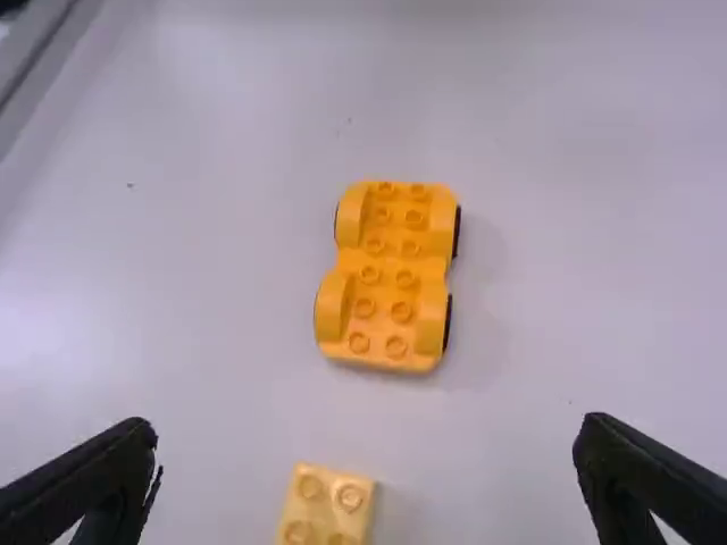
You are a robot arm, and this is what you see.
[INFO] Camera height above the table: 20.8 cm
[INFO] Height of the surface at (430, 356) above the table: 2.2 cm
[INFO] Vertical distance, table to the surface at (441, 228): 2.7 cm
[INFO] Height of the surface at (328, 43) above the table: 0.0 cm
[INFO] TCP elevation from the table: 10.8 cm
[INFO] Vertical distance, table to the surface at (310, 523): 2.1 cm
